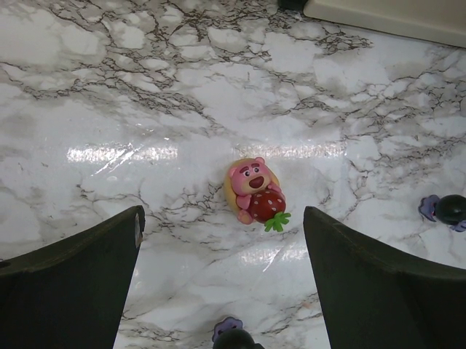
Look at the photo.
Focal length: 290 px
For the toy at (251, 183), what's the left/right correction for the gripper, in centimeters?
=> 2.1 centimeters to the right
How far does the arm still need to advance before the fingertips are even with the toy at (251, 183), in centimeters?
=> 7.5 centimeters
